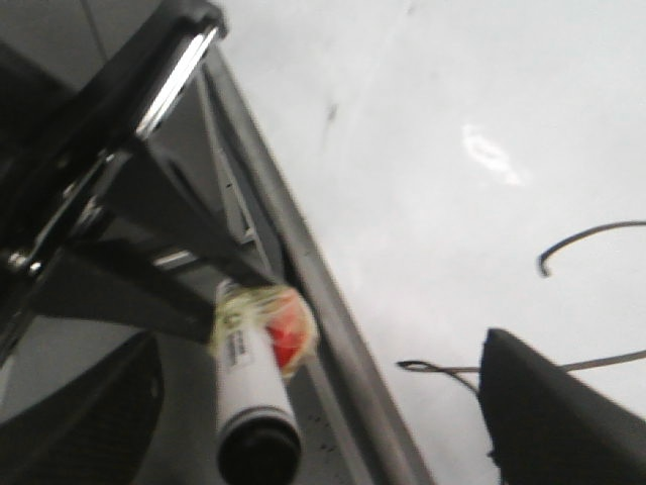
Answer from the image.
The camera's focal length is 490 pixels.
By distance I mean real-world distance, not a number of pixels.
| measured distance pixel (x=294, y=324) to pixel (x=235, y=464) | 5 cm |
| camera range gap pixel (x=292, y=243) over pixel (x=589, y=84) | 11 cm |
| greater camera distance (pixel (x=294, y=324), pixel (x=235, y=464)) | pixel (x=294, y=324) |
| camera depth of pixel (x=325, y=264) | 31 cm |
| foreground pick, pixel (x=480, y=192) vs pixel (x=260, y=451) | pixel (x=260, y=451) |
